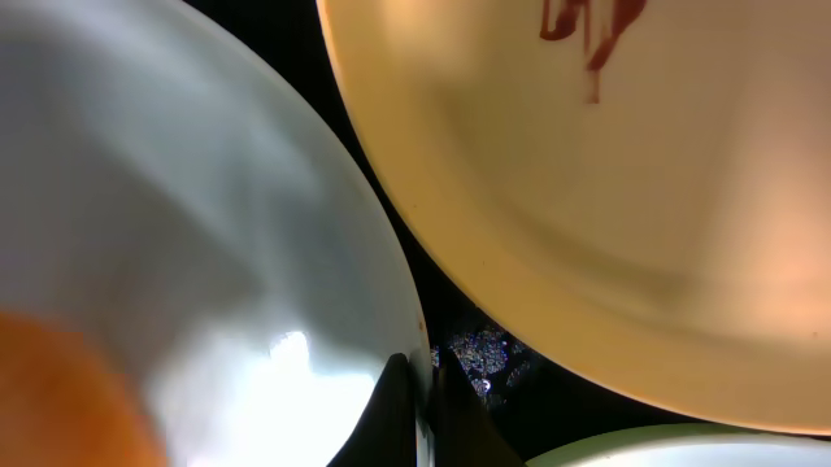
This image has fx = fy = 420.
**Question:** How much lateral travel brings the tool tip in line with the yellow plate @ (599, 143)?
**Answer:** 0.037 m right

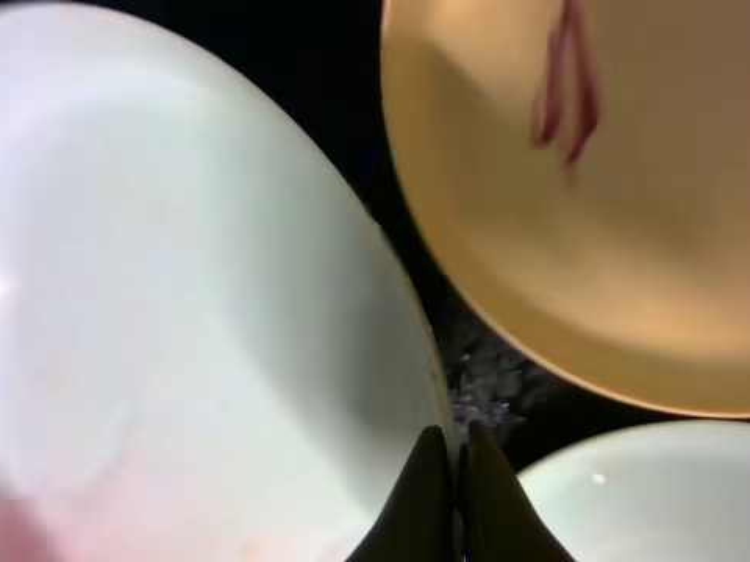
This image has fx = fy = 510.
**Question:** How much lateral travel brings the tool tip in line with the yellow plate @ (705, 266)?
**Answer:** 0.079 m right

